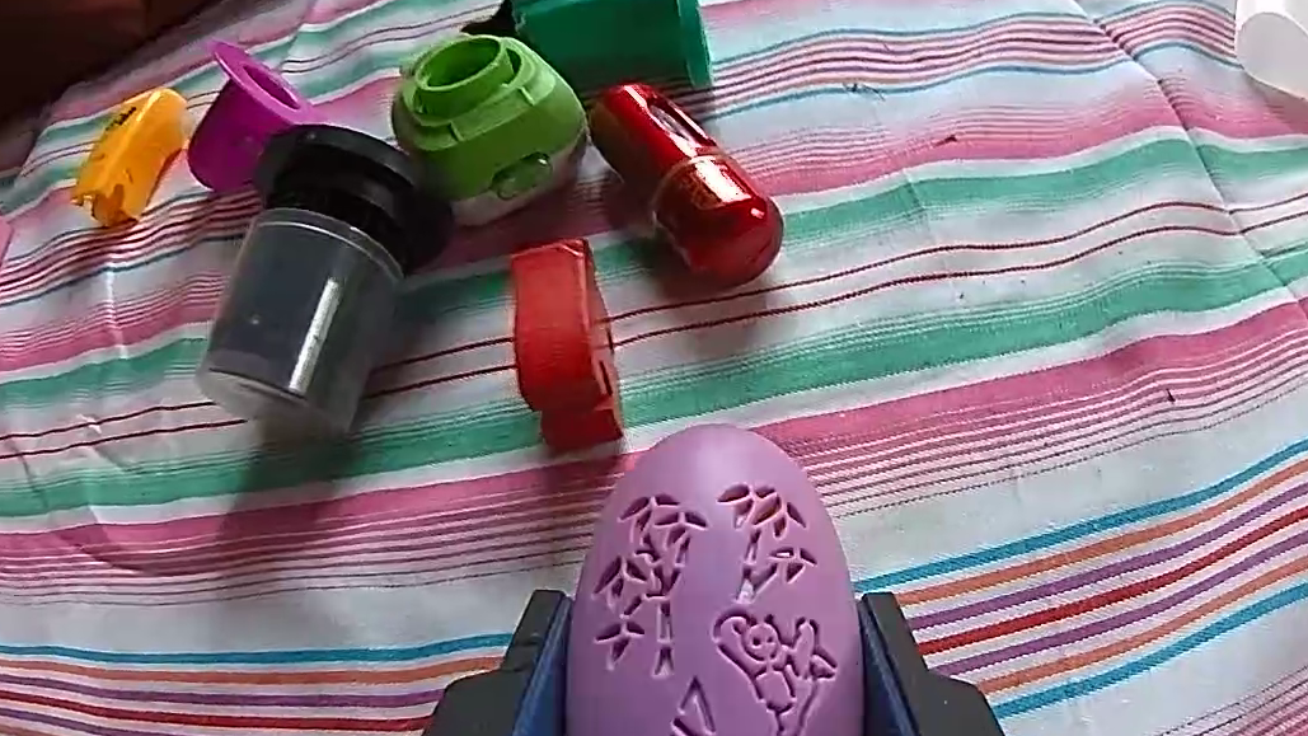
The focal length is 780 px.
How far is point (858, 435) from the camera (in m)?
0.16
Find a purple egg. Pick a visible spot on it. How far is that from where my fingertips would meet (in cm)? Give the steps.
Where the fingertips would meet: pixel (716, 620), depth: about 12.9 cm
Purple egg: pixel (713, 680), depth: about 9.6 cm
Ahead = object depth - fingertip depth = 9.6 - 12.9 = -3.3 cm
Right of the fingertips: about -0.1 cm
Down from the fingertips: about -0.1 cm
Straight-line distance = sqrt(ahead^2 + right^2 + down^2) = sqrt((-3.3)^2 + (-0.1)^2 + (-0.1)^2) = 3.3 cm
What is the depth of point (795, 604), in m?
0.10
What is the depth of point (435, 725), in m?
0.08
